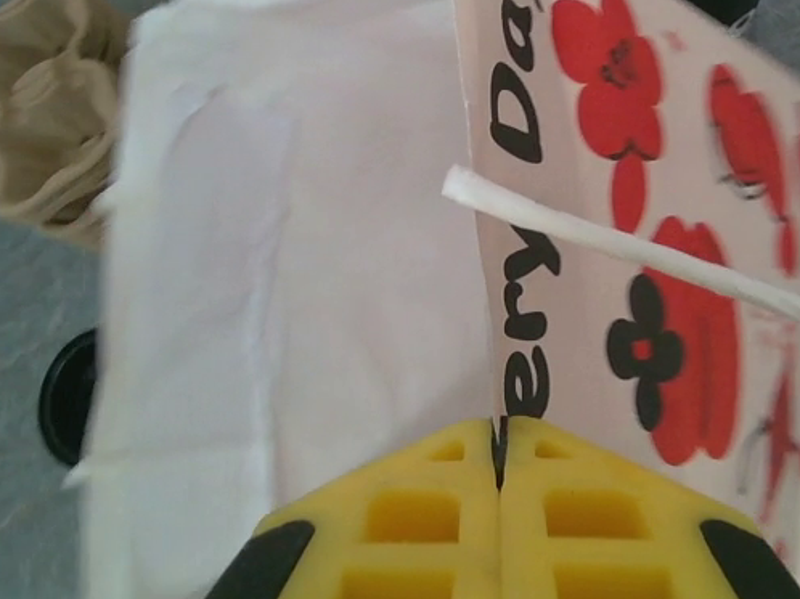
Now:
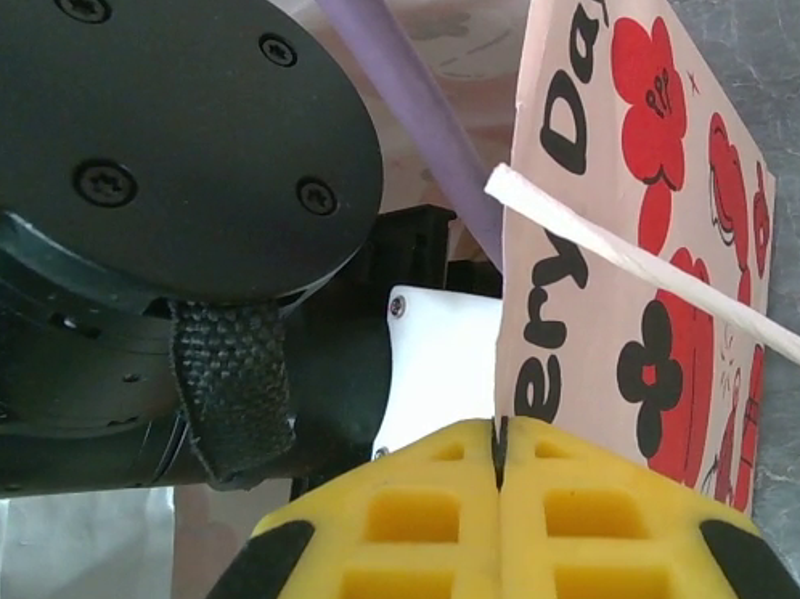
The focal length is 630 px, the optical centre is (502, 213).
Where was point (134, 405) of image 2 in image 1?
out of view
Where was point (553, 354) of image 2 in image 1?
moved
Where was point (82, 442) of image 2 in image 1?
out of view
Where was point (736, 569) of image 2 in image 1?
on the gripper
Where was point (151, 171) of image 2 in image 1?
out of view
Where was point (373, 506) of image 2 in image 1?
on the gripper
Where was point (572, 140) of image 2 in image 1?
moved
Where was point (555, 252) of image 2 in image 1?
moved
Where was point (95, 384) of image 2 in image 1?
out of view
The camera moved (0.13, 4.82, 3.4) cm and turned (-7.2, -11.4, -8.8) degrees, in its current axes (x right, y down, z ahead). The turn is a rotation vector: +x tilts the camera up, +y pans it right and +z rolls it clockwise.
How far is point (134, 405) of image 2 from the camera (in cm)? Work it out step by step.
Same point in image 1: out of view, so can't triangulate
Estimated depth ≈ 10.0 cm
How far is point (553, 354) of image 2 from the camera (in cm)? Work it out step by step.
Same point in image 1: it moved, so can't triangulate
Estimated depth ≈ 10.3 cm
